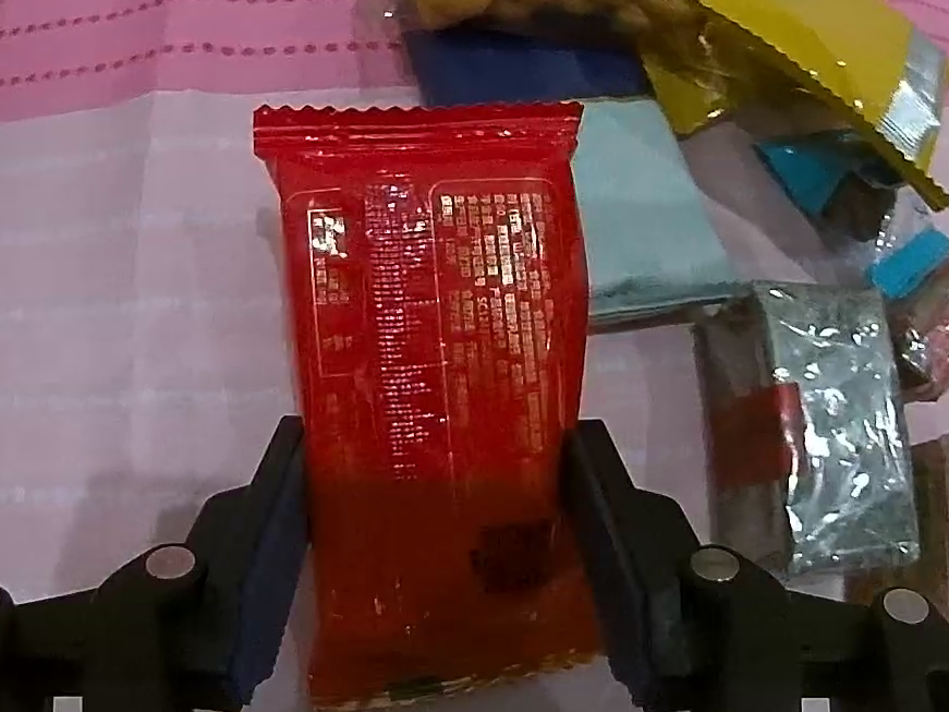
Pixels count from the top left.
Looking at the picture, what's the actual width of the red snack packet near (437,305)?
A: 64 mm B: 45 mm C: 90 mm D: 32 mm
B
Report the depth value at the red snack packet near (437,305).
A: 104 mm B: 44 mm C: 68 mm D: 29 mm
A
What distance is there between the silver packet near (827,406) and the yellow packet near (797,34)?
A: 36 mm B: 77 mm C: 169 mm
B
